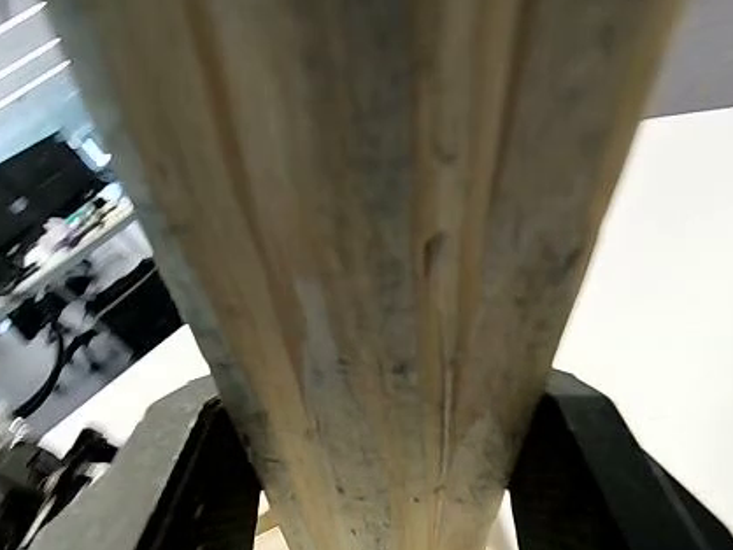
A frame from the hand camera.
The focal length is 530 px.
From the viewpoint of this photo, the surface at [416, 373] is 5.9 cm away.
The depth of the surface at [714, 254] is 30.3 cm.
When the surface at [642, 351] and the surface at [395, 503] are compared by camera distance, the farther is the surface at [642, 351].
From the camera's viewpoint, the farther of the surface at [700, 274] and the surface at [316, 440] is the surface at [700, 274].
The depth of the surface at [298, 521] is 8.1 cm.
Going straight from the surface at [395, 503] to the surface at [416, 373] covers 2.8 cm.
